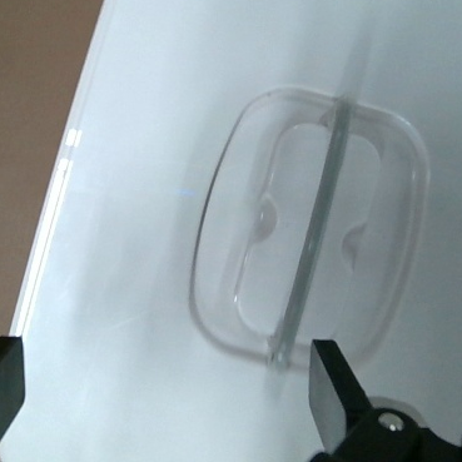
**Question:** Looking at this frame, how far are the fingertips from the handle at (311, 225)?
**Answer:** 9.0 cm

